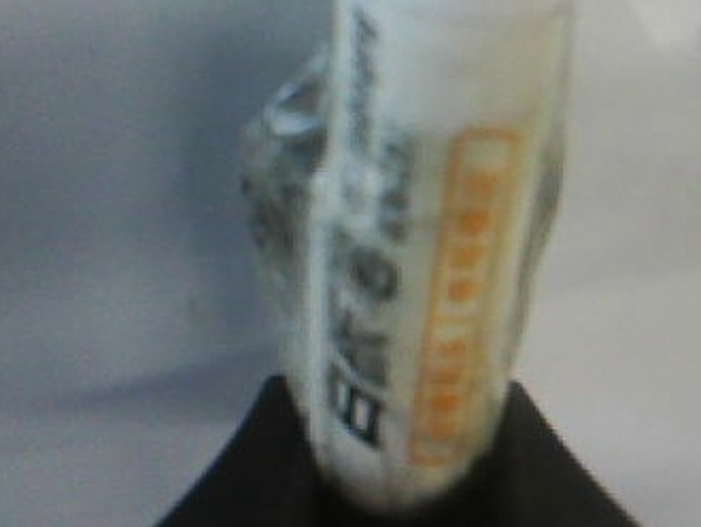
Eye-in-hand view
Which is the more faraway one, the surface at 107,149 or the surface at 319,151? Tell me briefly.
Probably the surface at 107,149.
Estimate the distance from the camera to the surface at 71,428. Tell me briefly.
Depth: 15.2 cm.
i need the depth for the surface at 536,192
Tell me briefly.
Around 11.7 cm.
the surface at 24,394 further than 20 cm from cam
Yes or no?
No
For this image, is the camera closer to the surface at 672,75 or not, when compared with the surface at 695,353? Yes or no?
Yes
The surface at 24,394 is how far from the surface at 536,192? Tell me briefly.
approx 7.5 cm
